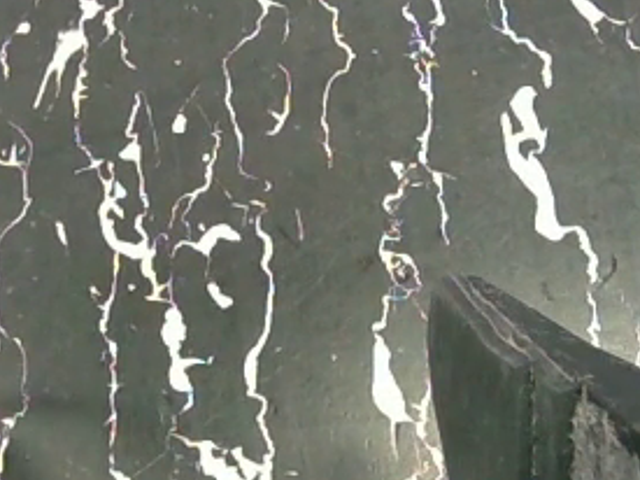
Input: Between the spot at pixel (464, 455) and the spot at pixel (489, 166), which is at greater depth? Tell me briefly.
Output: The spot at pixel (489, 166), it's more distant.
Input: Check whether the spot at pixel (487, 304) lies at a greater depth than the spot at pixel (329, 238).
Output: no
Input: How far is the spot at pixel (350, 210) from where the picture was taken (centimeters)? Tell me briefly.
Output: 30.6 centimeters or so.
